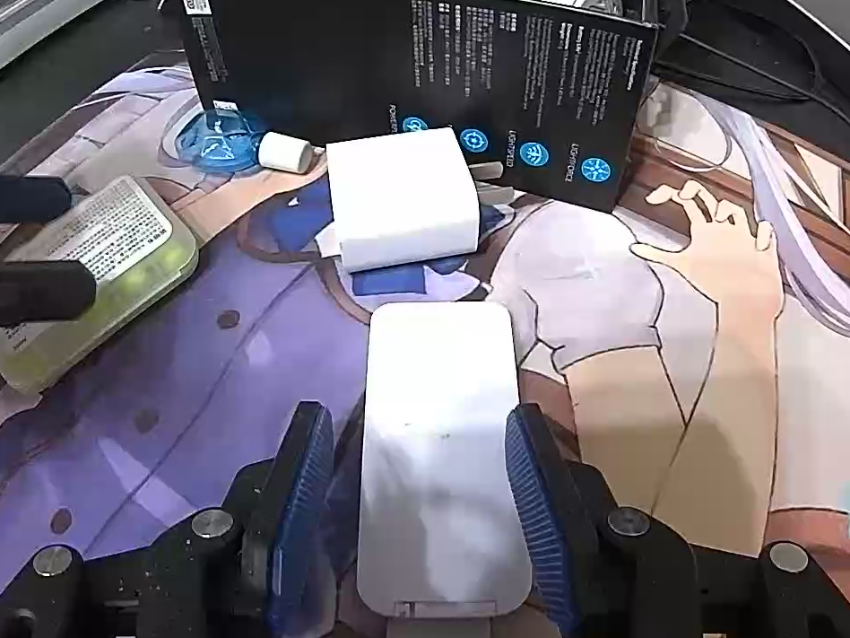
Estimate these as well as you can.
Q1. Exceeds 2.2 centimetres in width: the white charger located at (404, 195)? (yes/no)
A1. Yes

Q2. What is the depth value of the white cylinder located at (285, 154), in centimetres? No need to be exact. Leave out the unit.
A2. 20

